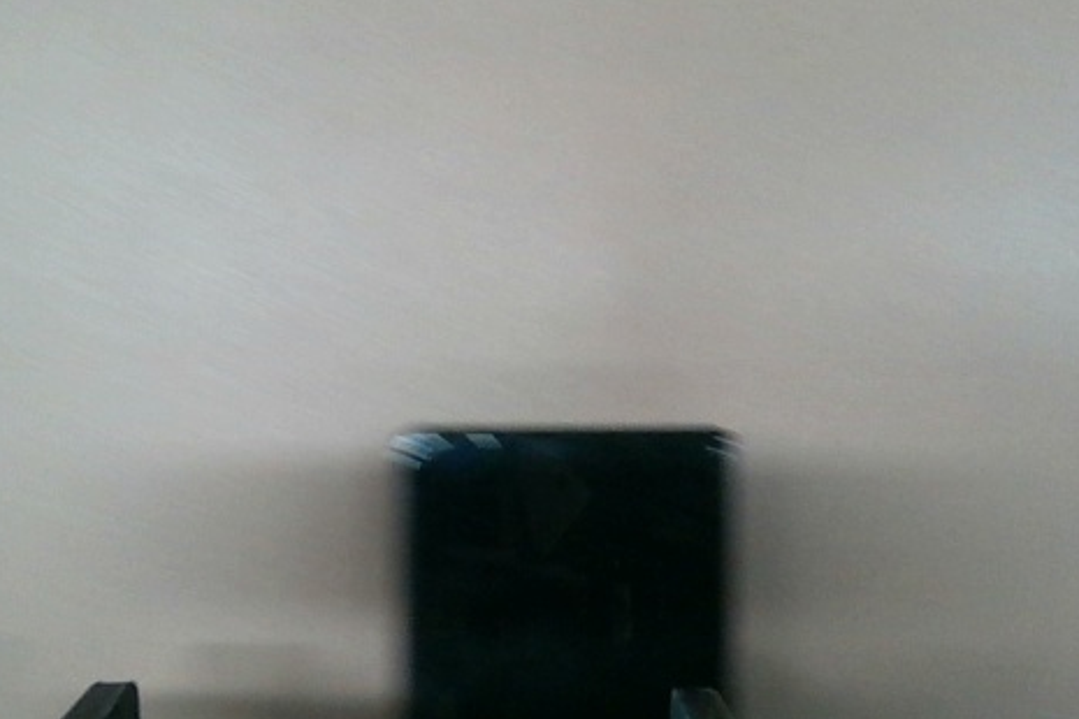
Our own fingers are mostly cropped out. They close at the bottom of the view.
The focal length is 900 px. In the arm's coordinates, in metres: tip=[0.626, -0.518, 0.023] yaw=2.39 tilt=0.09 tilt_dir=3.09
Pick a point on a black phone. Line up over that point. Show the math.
Black phone: pixel (567, 553)
Spot straight below the gripper: (407, 693)
Error right in the image ≈ 0.031 m
Error up in the image ≈ 0.027 m
Image right, in the arm's axes = (cos(yaw), sin(yaw)) = (cos(2.39), sin(2.39)) = (-0.731, 0.683)
Image up, in the arm's axes = (-sin(yaw), cos(yaw)) = (-0.683, -0.731)
Move = error right × image right + error up × image up = 0.031 × (-0.731, 0.683) + 0.027 × (-0.683, -0.731) = (-0.041, 0.001) m
Goal = tip + move = (0.626, -0.518) + (-0.041, 0.001) = (0.585, -0.517) m
Length of the move = √((-0.041)² + 0.001²) = 0.041 m
Lined up before moving (within 0.02 m)? 0.041 ≥ 0.02, so no
